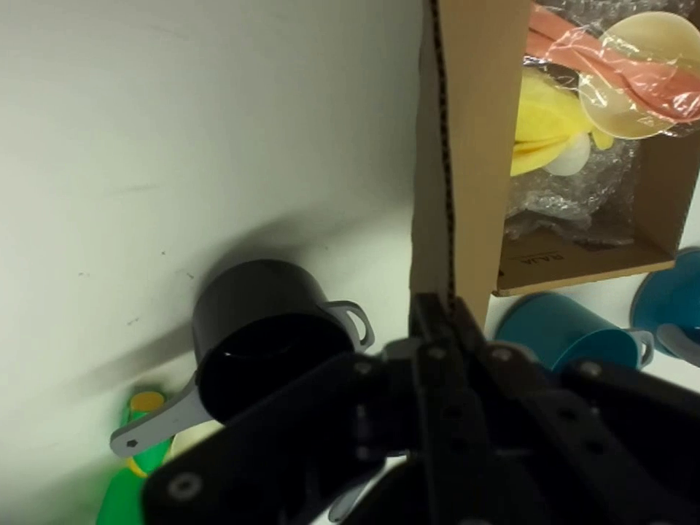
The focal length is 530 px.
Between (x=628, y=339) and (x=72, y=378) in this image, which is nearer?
(x=72, y=378)

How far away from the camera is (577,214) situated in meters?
0.488

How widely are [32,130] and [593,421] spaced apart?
36.4 cm

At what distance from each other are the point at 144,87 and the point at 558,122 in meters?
0.303

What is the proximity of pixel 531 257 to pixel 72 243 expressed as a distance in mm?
367

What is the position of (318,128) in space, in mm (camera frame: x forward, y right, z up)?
(402, -24, 101)

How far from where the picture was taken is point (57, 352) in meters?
0.405

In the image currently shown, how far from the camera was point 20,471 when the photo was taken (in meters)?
0.438

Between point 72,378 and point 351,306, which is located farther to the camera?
point 72,378

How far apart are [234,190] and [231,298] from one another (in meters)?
0.082

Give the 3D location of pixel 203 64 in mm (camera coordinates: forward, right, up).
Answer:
(357, -99, 133)

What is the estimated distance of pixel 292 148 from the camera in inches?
15.80

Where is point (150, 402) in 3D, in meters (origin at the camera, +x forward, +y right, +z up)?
(0.428, -0.161, -0.113)

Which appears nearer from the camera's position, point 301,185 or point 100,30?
point 100,30

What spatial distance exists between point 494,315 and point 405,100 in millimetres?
239

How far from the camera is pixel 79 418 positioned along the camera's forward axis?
0.435m

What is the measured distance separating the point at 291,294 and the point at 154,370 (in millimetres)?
148

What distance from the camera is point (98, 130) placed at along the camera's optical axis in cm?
35.1

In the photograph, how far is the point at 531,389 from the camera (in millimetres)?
109

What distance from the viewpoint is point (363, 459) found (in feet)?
0.405

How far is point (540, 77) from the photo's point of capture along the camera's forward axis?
0.400 m

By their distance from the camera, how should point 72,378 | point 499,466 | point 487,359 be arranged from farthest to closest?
1. point 72,378
2. point 487,359
3. point 499,466

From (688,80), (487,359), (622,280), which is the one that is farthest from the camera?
(622,280)
